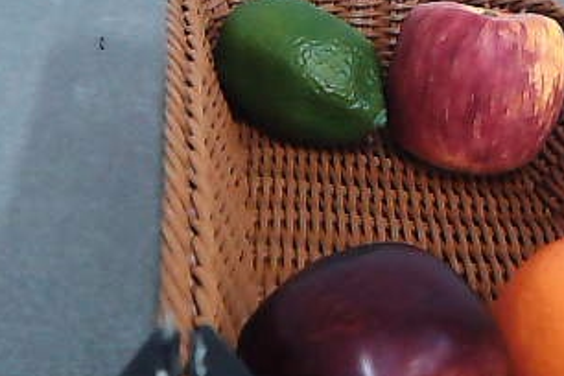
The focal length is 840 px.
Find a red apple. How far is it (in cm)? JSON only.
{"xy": [476, 74], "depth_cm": 32.8}
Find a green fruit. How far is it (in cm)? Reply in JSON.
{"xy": [297, 69], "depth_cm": 34.9}
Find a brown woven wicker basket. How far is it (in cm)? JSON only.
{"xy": [255, 207], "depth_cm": 33.3}
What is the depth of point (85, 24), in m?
0.486
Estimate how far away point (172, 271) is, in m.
0.216
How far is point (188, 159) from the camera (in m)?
0.259
